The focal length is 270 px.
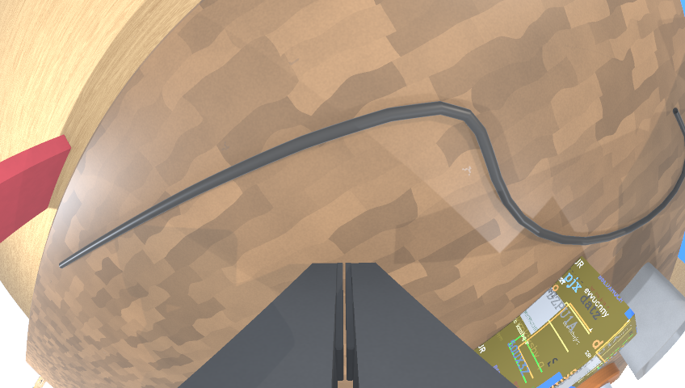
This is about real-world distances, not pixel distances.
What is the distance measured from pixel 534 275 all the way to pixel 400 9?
0.12m

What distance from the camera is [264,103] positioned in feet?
0.25

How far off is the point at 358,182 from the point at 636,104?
13.7 cm

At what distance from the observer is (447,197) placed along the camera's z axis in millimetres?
88

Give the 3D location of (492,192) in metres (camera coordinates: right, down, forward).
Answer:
(0.053, 0.000, 0.087)

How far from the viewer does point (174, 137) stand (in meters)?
0.08

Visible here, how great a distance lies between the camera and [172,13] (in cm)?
57.0

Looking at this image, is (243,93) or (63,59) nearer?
(243,93)

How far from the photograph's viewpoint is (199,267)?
0.10m

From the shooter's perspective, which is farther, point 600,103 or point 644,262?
point 644,262

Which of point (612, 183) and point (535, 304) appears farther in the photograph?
point (535, 304)

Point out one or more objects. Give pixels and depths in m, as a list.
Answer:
- box [563,333]: 0.086 m

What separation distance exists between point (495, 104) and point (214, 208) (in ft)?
0.33

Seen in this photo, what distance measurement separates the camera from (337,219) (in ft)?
0.30

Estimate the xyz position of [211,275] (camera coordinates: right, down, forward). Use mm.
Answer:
(-55, 34, 103)

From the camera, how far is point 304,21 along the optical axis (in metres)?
0.07

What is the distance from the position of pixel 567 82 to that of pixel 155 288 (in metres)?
0.20

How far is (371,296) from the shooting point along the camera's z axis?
63 mm
